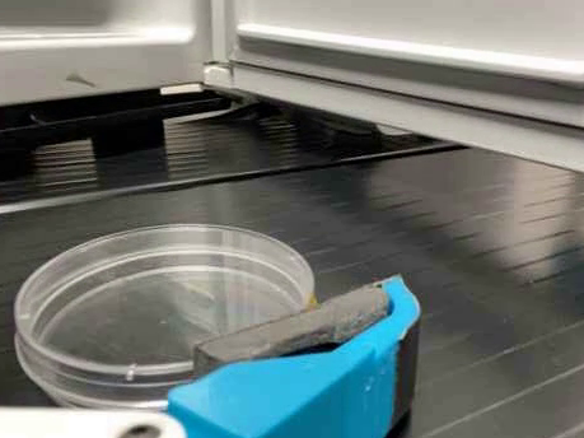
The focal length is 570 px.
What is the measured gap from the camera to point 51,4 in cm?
54.1

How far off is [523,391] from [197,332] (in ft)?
0.34

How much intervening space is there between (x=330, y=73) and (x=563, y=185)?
16.5 cm

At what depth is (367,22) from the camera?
1.069ft

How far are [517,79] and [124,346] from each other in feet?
0.68

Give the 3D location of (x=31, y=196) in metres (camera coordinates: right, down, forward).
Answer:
(-0.140, -0.012, 0.318)

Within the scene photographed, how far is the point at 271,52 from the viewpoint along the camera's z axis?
0.39 meters

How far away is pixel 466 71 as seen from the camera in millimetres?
282

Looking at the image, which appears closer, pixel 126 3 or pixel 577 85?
pixel 577 85

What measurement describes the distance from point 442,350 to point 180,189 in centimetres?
20.1

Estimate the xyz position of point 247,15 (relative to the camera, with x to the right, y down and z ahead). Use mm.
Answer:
(-31, -142, 407)

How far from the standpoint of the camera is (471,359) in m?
0.18

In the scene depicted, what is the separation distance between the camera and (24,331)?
0.16 meters

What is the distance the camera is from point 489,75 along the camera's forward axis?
0.27 metres

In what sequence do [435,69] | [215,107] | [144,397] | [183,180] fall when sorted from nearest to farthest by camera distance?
[144,397] → [435,69] → [183,180] → [215,107]

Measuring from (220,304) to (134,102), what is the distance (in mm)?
252

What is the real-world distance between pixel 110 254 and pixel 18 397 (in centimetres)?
6.3

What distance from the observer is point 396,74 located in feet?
1.04

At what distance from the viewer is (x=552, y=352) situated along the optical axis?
0.19m

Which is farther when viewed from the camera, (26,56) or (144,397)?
(26,56)

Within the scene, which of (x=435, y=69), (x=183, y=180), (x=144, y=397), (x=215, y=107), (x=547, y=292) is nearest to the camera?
(x=144, y=397)

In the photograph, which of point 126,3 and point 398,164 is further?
point 126,3

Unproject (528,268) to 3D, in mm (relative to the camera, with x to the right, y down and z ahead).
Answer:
(105, 22, 249)
